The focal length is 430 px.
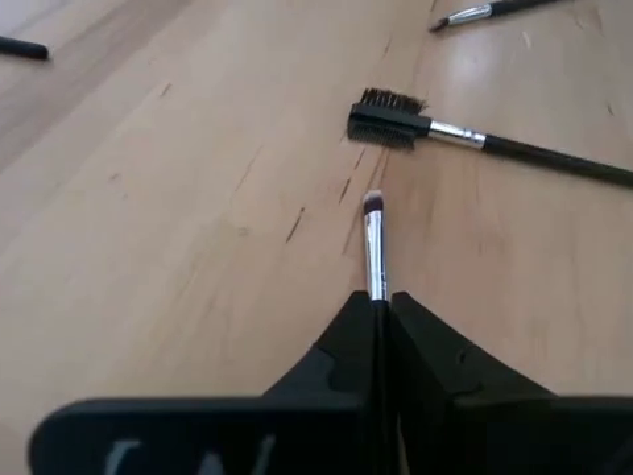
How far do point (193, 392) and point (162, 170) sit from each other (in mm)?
74

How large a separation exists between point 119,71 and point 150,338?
116 mm

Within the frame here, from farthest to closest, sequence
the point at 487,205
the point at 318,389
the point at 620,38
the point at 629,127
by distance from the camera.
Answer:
the point at 620,38 > the point at 629,127 > the point at 487,205 > the point at 318,389

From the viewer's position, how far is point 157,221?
12.9 centimetres

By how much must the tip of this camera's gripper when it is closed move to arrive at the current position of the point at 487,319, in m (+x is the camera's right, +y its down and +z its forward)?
(0.030, 0.003, 0.006)

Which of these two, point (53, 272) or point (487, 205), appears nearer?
point (53, 272)

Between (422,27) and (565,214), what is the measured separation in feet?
0.401

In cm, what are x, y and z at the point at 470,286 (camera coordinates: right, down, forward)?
(4.4, 1.4, 12.1)

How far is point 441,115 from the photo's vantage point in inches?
6.60

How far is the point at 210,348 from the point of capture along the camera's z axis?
0.107 meters

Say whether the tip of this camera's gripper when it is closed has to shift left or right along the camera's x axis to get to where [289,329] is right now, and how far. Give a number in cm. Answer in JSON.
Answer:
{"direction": "left", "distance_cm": 2.4}

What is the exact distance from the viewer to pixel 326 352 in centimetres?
7.3

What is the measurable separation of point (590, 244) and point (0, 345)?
16.7 centimetres

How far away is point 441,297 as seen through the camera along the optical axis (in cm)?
11.8

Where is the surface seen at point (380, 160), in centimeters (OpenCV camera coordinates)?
(2.3, -2.7, 15.0)

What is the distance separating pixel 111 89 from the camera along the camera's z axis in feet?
0.541

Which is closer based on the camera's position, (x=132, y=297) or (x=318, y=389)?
(x=318, y=389)

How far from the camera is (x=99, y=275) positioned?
11.7cm

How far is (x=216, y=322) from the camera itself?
11.1cm

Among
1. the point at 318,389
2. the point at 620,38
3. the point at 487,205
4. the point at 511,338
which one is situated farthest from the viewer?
the point at 620,38

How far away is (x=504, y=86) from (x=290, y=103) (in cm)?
9.5

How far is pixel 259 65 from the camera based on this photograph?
180mm

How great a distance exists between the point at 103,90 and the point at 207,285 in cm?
9.6

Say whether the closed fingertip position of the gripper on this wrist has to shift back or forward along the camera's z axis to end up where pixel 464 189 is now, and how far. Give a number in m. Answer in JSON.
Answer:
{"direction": "forward", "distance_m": 0.035}

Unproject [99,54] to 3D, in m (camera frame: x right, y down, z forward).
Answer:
(-0.087, -0.074, 0.177)

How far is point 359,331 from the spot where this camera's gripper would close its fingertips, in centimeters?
2.9

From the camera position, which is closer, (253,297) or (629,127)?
(253,297)
